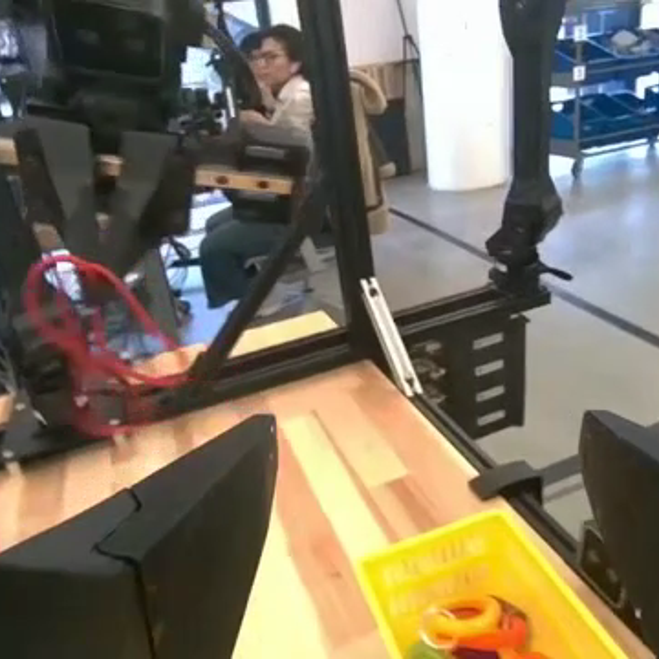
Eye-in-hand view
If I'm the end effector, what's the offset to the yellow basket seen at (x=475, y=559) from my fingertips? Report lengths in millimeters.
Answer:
54 millimetres to the right, 235 millimetres down, 242 millimetres forward
